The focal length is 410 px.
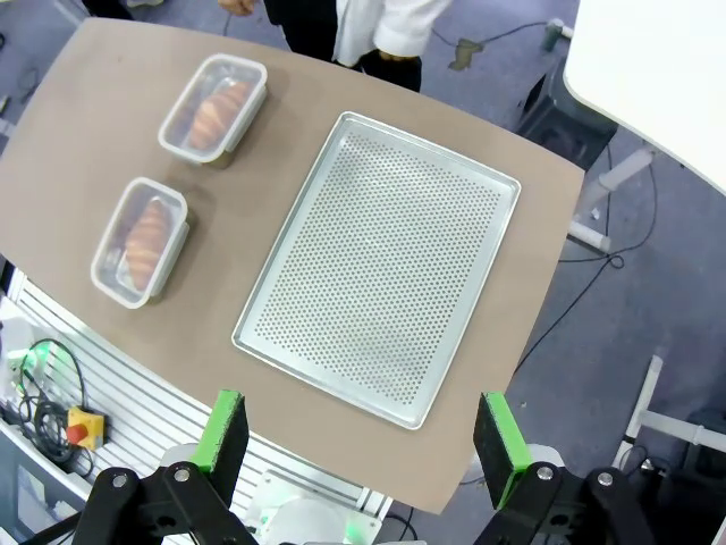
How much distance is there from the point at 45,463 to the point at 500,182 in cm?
109.8

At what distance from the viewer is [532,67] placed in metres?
1.60

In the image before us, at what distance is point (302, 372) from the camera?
1.930 ft

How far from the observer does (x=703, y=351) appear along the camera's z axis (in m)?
1.39

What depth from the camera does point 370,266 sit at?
603 mm

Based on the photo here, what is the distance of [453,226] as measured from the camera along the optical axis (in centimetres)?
60.4

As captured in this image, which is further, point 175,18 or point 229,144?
point 175,18

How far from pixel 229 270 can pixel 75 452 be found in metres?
0.62

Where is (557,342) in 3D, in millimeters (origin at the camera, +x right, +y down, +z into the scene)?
(739, 238, 1453)

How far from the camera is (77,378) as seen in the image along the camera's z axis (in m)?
0.75

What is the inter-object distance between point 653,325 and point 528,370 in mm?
619

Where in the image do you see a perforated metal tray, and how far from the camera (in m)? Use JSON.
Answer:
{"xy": [386, 261], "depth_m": 0.603}

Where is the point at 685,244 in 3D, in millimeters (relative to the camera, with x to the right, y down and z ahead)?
(1447, -160, 1454)

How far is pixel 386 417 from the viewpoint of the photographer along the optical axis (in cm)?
56.6

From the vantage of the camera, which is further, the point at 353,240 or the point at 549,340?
the point at 549,340

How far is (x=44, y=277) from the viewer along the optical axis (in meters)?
0.64

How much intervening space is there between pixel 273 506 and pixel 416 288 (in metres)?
0.49

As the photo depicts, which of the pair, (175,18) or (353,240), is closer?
(353,240)
